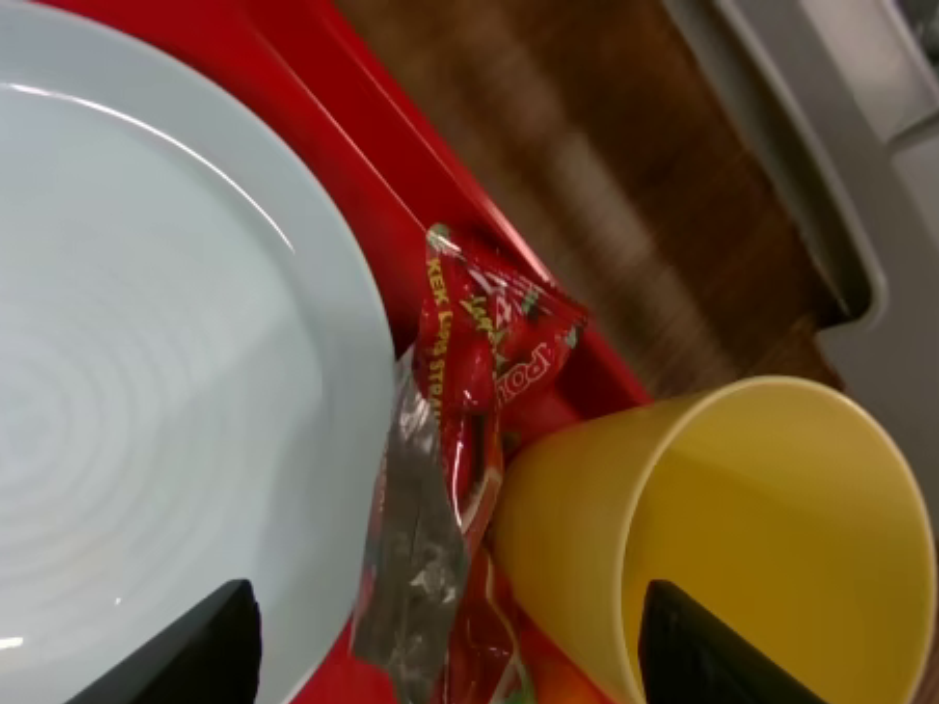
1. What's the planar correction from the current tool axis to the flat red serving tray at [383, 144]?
To center the flat red serving tray at [383, 144] on the tool axis, the gripper moves 0.019 m to the left and 0.048 m up.
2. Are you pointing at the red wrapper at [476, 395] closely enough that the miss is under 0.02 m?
yes
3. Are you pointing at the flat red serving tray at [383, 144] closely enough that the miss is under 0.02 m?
no
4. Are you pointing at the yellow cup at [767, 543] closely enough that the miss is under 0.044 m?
no
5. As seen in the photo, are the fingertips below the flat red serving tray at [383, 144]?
Yes.
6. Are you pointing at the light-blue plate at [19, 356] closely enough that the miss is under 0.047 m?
no
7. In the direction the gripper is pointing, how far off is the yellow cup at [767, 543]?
Counting only the direction the gripper points, the yellow cup at [767, 543] is ahead of the jaw tips by 0.057 m.
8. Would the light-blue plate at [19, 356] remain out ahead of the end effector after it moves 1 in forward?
yes
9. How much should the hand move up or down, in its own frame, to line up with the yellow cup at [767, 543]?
In the tool frame, the vertical correction needed to align with the yellow cup at [767, 543] is 0.035 m down.
